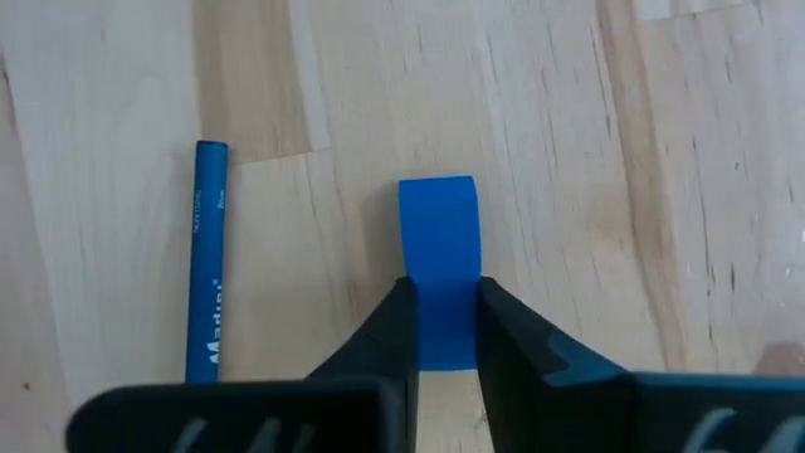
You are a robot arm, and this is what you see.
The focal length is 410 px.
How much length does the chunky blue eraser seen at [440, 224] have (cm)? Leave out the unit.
4.2
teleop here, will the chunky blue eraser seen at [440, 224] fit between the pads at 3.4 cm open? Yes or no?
Yes
